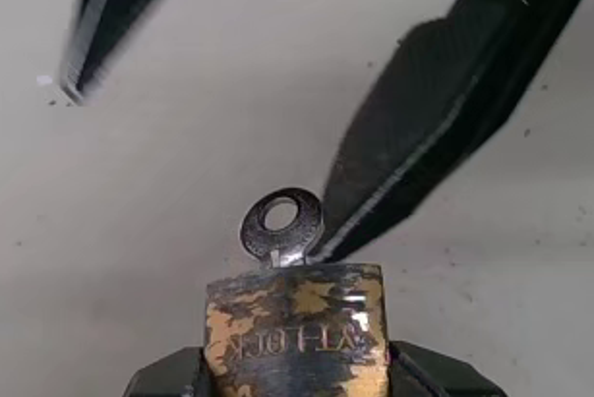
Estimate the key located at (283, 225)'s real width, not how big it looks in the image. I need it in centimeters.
roughly 1.1 centimeters

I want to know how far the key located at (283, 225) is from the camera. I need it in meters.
roughly 0.111 meters

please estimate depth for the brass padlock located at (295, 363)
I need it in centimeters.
roughly 9.4 centimeters

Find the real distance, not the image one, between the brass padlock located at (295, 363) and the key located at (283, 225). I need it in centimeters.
roughly 2.5 centimeters

